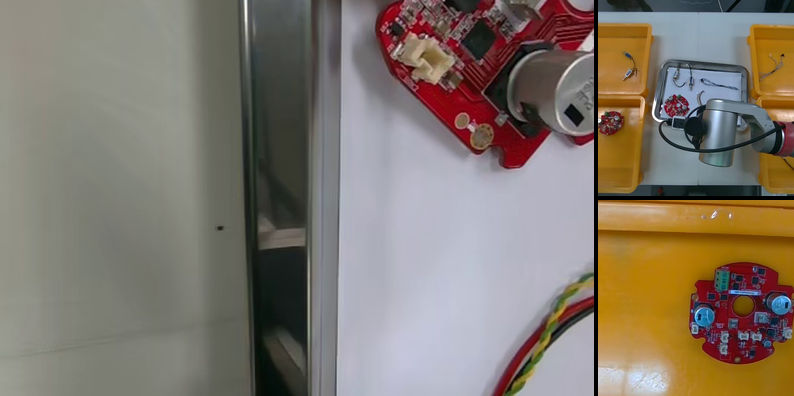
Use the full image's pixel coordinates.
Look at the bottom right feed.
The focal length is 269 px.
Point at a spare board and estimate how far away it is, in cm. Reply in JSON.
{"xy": [741, 312], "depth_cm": 23.5}
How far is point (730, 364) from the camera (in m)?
0.263
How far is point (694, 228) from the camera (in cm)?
15.2
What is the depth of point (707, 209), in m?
0.147
